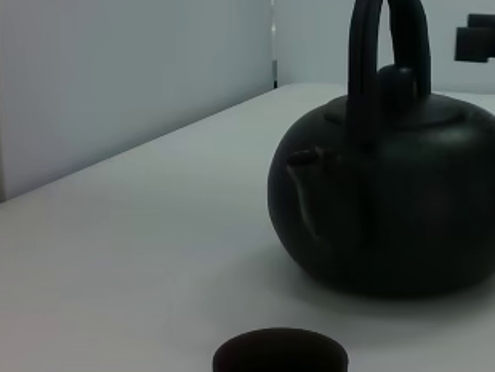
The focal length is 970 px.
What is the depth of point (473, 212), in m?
0.455
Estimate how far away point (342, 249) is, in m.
0.448
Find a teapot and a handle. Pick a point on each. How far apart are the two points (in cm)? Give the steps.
Teapot: pixel (401, 183), depth ≈ 45.0 cm
Handle: pixel (409, 23), depth ≈ 51.0 cm
Gap across the image ≈ 8.1 cm
Depth gap = 51.0 − 45.0 = 6.0 cm
Total distance = √(gap across the image² + depth gap²) = √(8.1² + 6.0²) = 10.1 cm
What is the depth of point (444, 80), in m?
0.936
